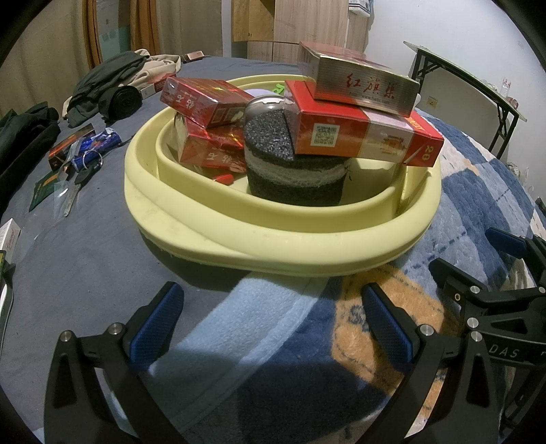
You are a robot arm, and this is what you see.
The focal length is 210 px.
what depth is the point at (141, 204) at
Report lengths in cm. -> 9.2 cm
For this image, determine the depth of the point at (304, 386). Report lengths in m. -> 0.073 m
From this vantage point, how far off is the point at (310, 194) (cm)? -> 10.7 cm
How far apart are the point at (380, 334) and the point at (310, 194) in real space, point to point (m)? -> 0.078 m
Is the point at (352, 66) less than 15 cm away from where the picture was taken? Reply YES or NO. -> YES
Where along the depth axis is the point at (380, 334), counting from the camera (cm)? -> 7.9 cm
